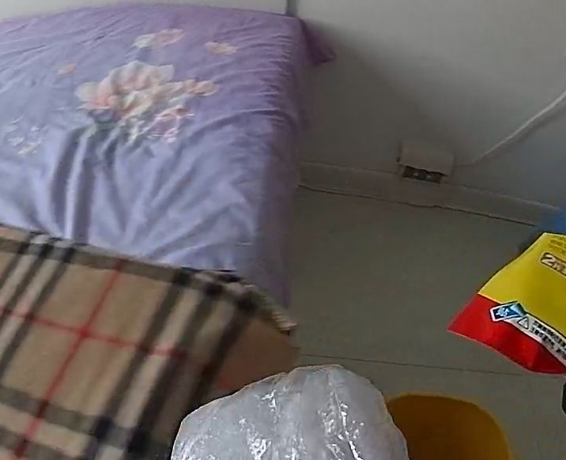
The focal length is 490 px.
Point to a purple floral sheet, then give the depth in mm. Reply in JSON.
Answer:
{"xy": [80, 137], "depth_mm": 703}

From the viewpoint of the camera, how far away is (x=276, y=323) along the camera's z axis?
7.54 inches

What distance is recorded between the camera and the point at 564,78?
102.8 centimetres

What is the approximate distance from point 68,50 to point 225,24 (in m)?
0.323

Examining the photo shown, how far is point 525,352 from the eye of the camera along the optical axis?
0.111 meters

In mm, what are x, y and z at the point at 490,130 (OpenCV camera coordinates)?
(532, -279, 1174)

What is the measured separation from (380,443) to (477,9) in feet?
3.644

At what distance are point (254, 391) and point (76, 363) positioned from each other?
0.354 feet

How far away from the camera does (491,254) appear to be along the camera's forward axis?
1256mm

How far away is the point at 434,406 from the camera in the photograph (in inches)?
22.48

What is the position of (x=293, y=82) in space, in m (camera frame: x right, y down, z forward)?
(0.020, -0.266, 0.844)

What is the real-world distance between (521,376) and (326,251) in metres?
0.562

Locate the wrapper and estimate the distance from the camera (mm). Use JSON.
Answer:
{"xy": [554, 311], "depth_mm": 116}

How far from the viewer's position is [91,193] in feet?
2.039

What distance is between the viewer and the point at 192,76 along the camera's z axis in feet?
2.630

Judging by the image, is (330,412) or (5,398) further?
(5,398)

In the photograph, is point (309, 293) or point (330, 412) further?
point (309, 293)

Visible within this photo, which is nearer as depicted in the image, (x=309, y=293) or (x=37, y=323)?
(x=37, y=323)

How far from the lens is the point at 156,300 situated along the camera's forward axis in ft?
0.610
